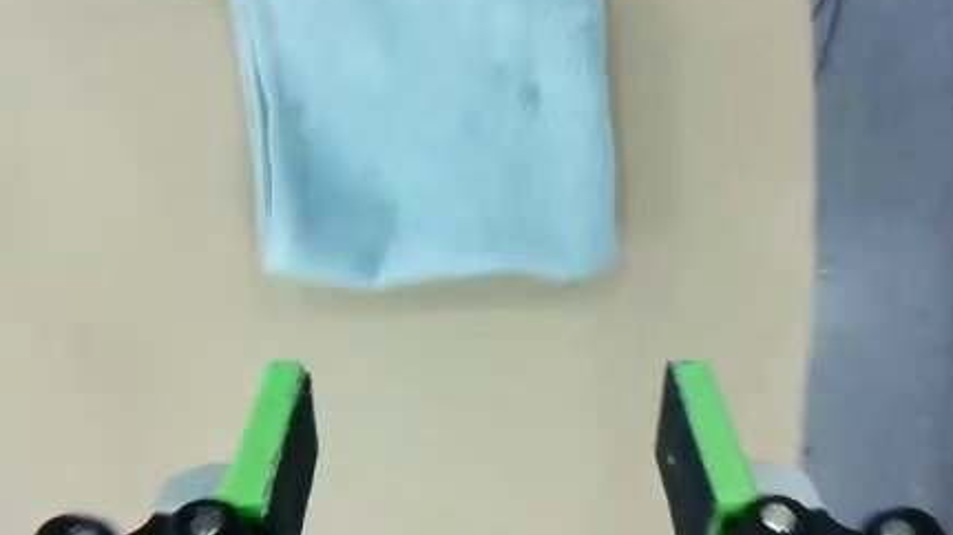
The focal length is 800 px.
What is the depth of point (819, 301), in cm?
126.9
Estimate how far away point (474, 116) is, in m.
0.350
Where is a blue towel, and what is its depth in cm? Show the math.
Position in the image: (419, 21)
Endpoints: (249, 112), (604, 65)
Apparent size = √((604 − 249)² + (112 − 65)²) = 358 px
Real size ≈ 16.4 cm
Depth = focal length × real size / apparent size = 800 × 16.4 / 358 = 36.6 cm
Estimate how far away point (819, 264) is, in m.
1.262
